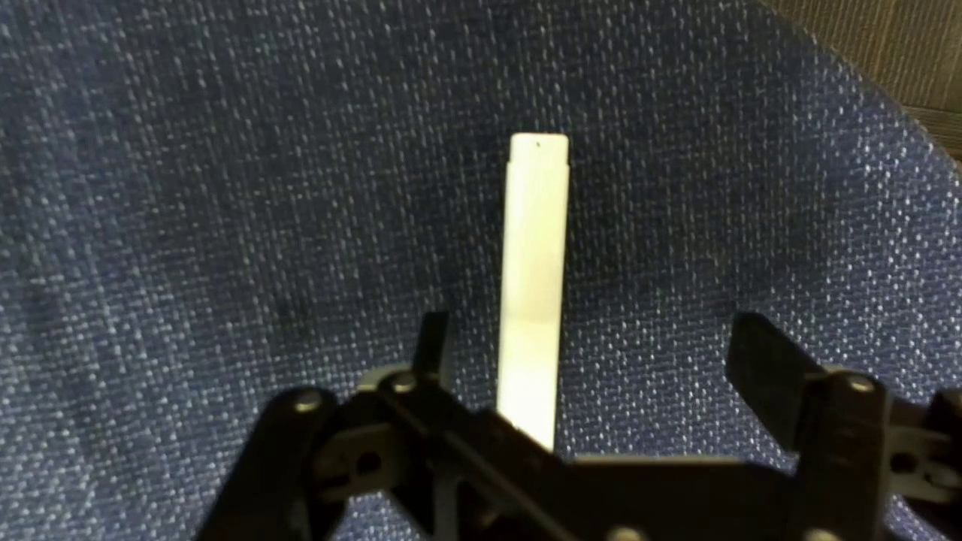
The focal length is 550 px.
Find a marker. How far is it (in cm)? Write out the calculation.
Location: (533, 285)
Edge pixels: (501, 289), (562, 293)
Apparent span = sqrt((562 - 501)^2 + (293 - 289)^2) = 61 px
Real span ≈ 1.7 cm
Depth = focal length * real span / apparent span = 550 * 1.7 / 61 = 15.3 cm
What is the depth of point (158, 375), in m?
0.160
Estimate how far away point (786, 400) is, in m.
0.131
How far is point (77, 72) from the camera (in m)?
0.139
